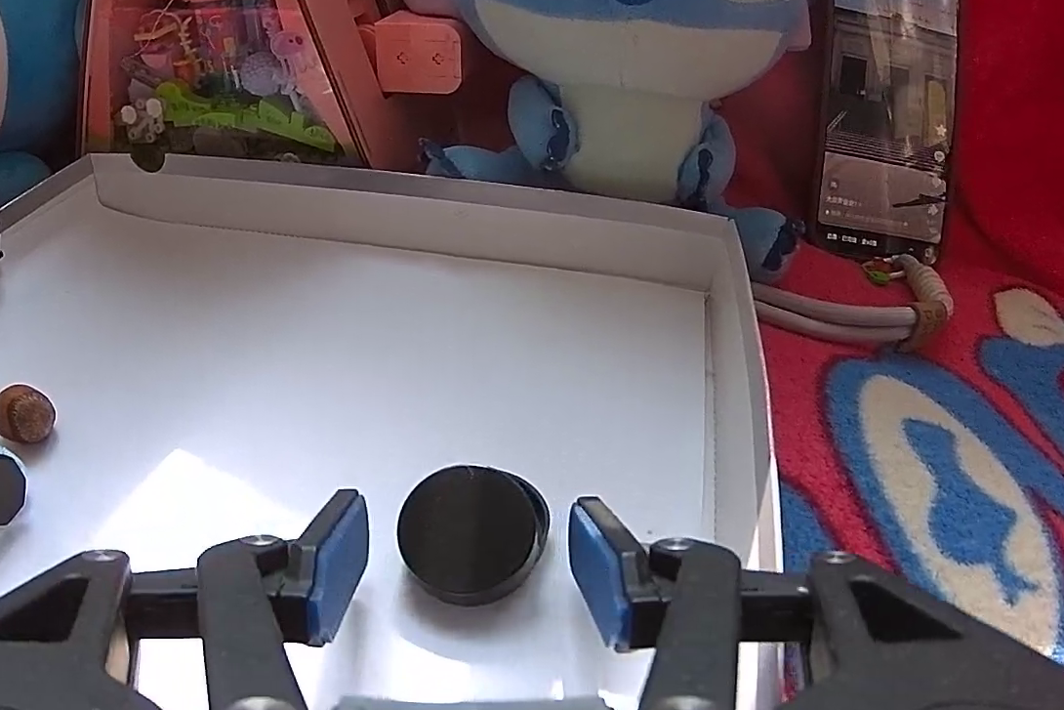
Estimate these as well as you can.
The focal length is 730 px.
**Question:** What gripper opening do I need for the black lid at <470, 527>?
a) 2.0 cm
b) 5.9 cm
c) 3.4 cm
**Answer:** c

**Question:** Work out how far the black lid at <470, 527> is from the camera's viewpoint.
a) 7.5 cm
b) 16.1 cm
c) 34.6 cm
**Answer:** b

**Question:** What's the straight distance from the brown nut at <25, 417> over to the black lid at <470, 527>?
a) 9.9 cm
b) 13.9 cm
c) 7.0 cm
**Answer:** b

